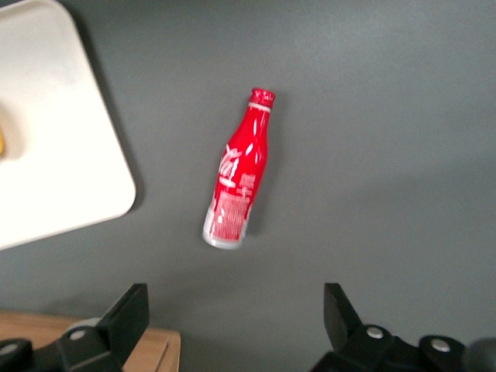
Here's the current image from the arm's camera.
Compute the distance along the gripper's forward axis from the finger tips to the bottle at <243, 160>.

about 18.6 cm

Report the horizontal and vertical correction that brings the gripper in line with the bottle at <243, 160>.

right by 0.0 cm, then up by 5.8 cm

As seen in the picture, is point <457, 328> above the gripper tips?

no

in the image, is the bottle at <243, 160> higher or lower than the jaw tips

higher

